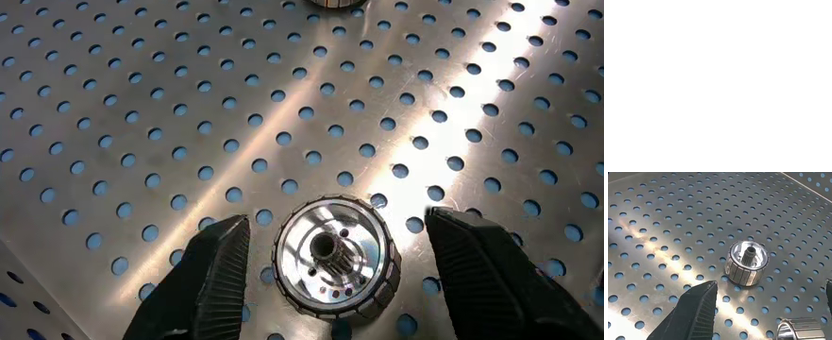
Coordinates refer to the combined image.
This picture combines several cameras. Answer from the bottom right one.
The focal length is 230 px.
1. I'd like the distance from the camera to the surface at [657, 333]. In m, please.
0.068 m.
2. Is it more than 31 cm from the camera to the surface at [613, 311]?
No.
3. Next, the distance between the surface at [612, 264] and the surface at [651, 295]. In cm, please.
4.6 cm
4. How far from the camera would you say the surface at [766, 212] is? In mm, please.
316 mm.
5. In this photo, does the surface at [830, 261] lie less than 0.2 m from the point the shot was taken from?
No.
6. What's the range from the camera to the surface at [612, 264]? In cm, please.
It's roughly 21.0 cm from the lens.
